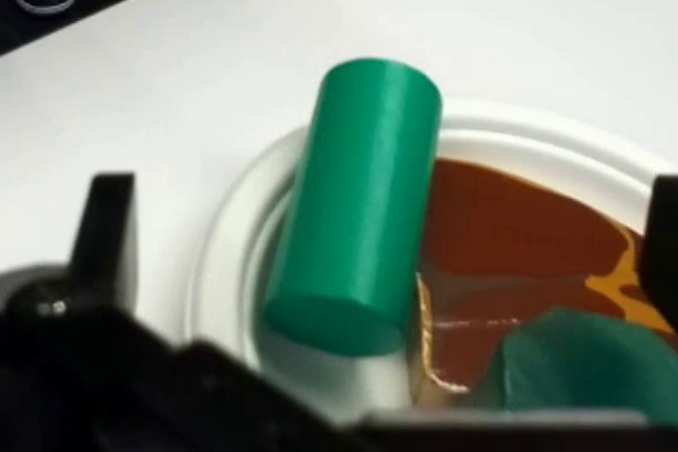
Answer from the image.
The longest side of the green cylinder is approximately 6.6 cm.
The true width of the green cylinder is 2.8 cm.
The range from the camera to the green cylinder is 18.6 cm.
